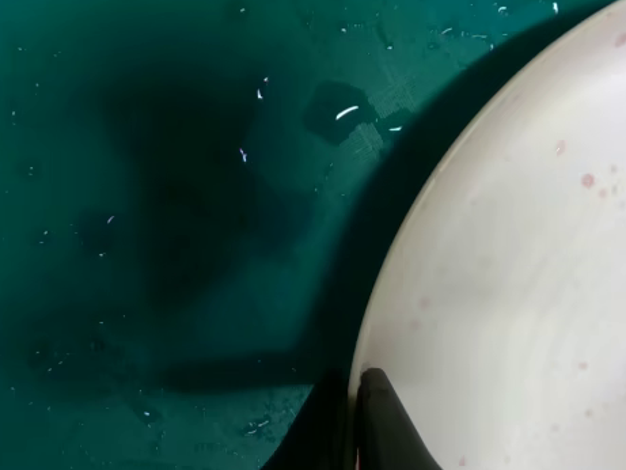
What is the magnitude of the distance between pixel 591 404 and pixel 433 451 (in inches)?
1.71

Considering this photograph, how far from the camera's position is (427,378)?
0.335 feet

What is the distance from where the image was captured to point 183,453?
0.104 metres

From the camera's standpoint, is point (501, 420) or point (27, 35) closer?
point (27, 35)

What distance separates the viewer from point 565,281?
10.0 cm

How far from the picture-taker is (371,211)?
0.097 metres

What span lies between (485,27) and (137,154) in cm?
7.7

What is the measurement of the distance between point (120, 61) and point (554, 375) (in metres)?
0.120

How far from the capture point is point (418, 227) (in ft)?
0.311

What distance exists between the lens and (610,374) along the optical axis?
10.6 cm

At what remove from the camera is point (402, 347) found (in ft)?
0.327

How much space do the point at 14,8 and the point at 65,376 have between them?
7.3cm

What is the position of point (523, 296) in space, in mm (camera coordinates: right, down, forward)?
(50, 15, 100)

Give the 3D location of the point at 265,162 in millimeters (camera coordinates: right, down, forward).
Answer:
(-10, -15, 93)

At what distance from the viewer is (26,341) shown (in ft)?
0.314

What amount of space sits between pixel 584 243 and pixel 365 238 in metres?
0.053

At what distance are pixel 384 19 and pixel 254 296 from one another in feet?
0.214

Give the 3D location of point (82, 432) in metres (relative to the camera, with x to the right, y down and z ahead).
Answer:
(-0.050, 0.043, 0.100)

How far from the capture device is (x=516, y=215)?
96 millimetres
